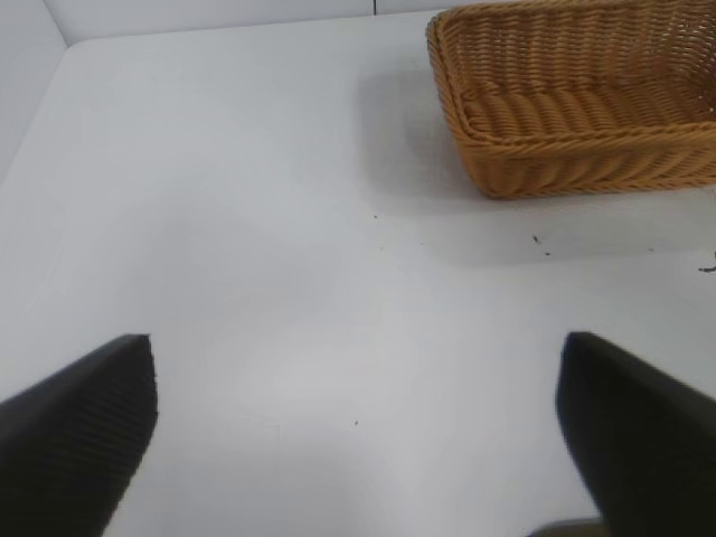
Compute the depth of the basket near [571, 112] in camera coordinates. 0.491 m, roughly.
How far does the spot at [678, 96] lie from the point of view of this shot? It's about 0.504 m away.
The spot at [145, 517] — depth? 0.311 m or so.
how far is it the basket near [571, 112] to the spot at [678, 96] I'd say 0.099 m.
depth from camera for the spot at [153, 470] Its depth is about 0.327 m.
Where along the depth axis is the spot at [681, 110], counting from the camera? The depth is 0.493 m.
